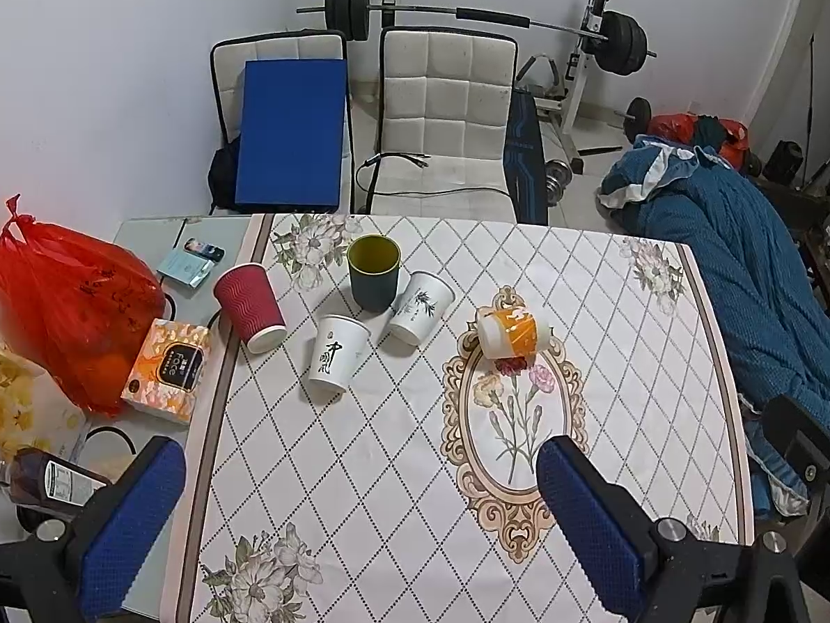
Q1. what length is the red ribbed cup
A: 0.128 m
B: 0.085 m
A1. A

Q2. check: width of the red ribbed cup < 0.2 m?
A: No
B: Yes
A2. B

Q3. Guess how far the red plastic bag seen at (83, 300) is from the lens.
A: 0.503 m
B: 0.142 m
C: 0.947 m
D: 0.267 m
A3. A

